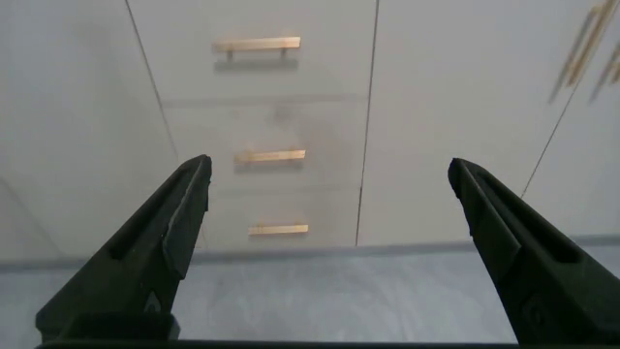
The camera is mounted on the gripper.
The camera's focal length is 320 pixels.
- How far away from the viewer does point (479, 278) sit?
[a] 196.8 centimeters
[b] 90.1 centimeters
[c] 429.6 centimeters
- b
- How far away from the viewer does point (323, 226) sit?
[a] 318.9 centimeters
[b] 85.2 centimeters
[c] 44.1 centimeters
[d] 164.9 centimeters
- b
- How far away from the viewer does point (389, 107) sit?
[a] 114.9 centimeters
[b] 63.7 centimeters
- b
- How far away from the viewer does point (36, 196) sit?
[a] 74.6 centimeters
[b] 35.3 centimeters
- a
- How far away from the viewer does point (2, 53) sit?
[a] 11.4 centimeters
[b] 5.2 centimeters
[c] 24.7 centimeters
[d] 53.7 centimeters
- d
